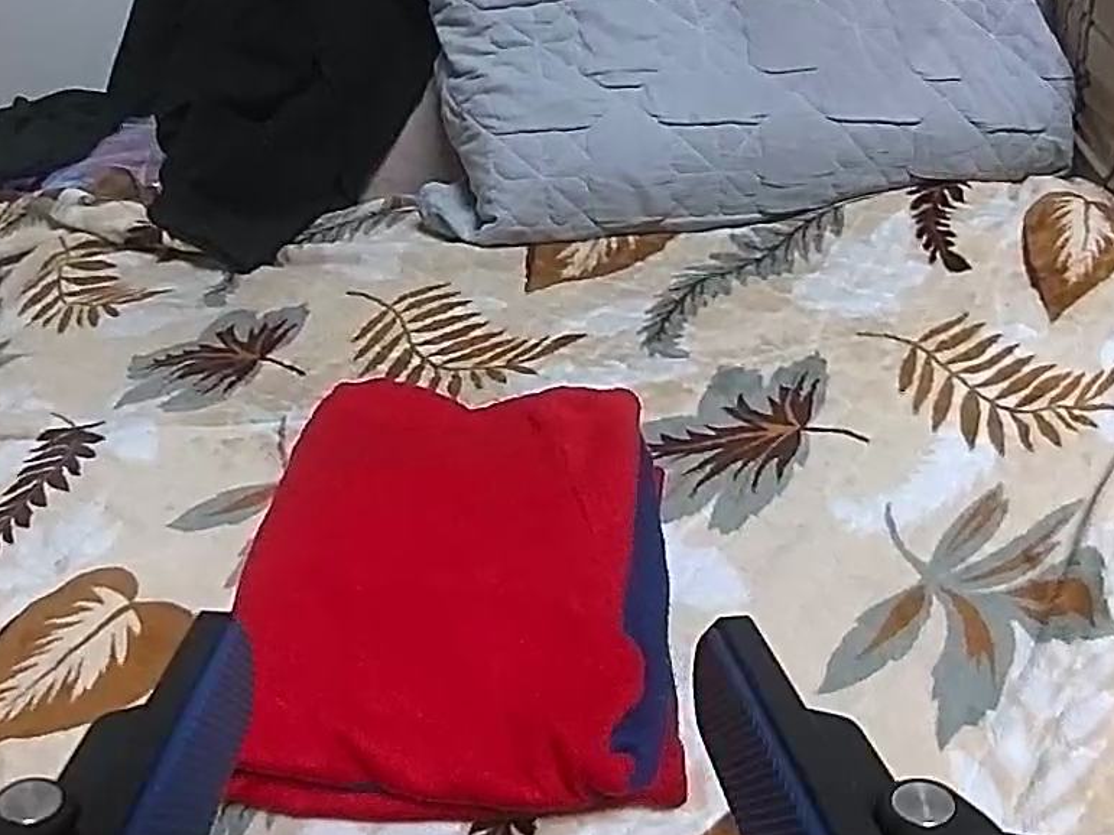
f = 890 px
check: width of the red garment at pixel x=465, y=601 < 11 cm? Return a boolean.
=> False
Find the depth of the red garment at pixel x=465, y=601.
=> 37.6 cm.
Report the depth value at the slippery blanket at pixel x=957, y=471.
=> 44.4 cm.
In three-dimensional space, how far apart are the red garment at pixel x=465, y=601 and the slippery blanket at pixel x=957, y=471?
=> 28.8 cm.
